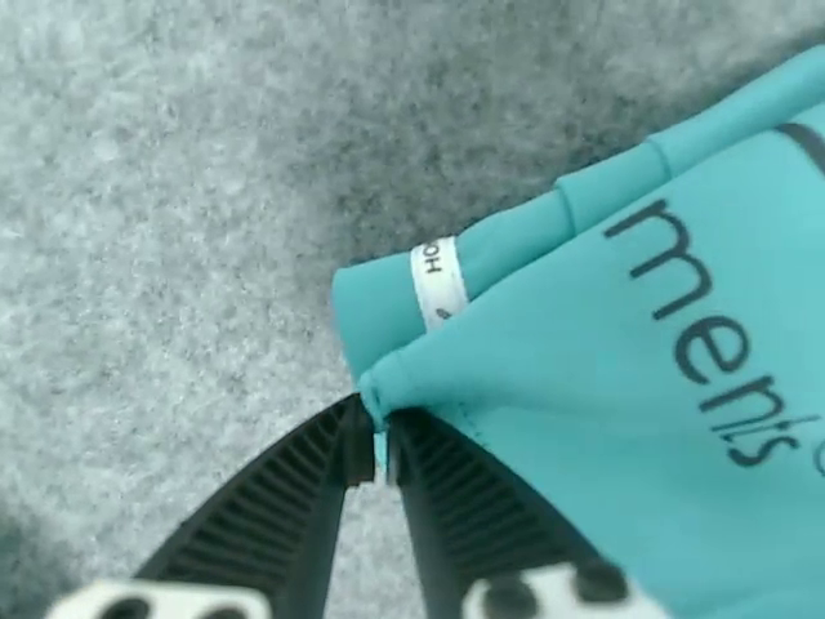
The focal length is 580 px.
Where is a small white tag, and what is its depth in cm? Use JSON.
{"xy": [437, 276], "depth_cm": 12.3}
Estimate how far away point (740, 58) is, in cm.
12.6
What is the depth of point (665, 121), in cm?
13.0
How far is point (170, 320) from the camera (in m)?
0.148
